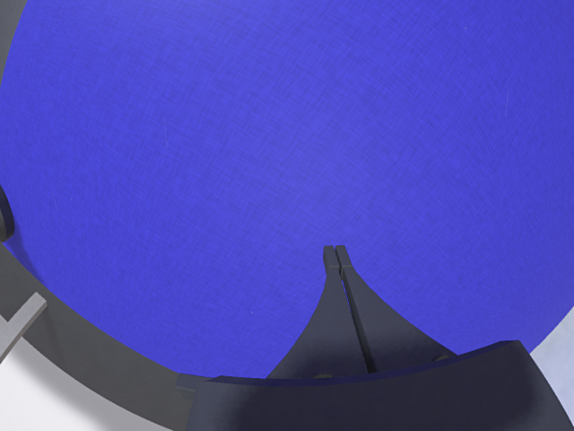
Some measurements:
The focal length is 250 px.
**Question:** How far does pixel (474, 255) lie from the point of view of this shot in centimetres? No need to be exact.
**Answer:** Approximately 19 cm

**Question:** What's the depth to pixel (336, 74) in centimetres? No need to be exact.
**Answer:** Approximately 14 cm

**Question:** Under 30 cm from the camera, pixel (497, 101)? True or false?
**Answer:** True

